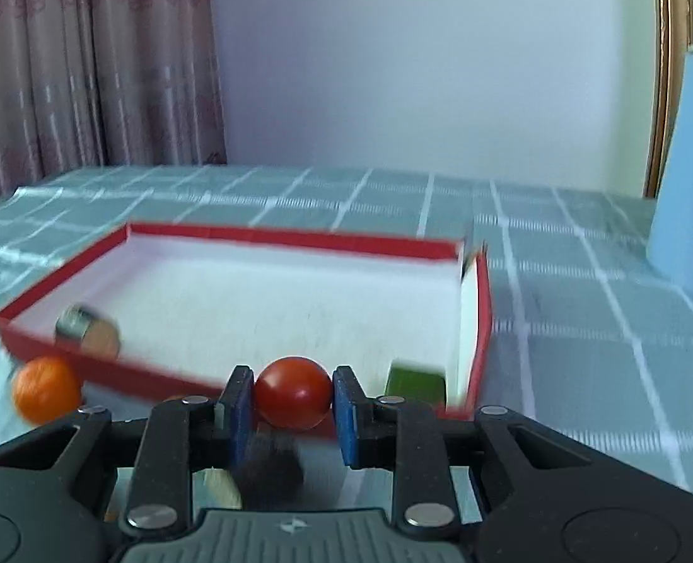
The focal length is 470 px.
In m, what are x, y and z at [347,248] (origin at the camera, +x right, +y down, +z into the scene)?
(0.001, -0.027, 0.382)

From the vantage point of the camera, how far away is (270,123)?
129.8cm

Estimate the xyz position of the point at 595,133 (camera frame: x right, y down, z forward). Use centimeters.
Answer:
(56.4, -32.0, 91.2)

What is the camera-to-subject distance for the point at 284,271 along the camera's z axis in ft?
1.26

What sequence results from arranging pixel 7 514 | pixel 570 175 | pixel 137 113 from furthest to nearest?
pixel 137 113
pixel 570 175
pixel 7 514

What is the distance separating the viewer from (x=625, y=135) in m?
0.88

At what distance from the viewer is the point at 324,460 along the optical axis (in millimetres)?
219

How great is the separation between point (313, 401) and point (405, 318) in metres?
0.21

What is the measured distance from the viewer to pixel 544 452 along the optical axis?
0.258 ft

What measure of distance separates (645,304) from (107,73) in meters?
1.17

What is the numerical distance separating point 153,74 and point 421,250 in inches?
44.45

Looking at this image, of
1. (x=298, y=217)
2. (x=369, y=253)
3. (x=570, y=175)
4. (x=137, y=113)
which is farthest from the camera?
(x=137, y=113)

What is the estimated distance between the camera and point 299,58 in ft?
3.84

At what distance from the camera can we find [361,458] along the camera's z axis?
93 millimetres

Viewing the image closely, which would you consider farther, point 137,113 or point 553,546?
point 137,113

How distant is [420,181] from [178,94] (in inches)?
36.73

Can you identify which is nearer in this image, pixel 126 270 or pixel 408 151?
pixel 126 270

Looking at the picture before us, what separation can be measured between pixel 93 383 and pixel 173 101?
118.4 cm

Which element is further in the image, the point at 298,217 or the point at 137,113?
the point at 137,113

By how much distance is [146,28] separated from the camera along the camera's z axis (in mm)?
1078

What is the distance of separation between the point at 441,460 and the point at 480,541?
0.069ft

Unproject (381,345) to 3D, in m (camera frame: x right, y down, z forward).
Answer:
(0.023, 0.041, 0.303)

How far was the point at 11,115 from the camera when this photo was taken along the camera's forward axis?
814 mm
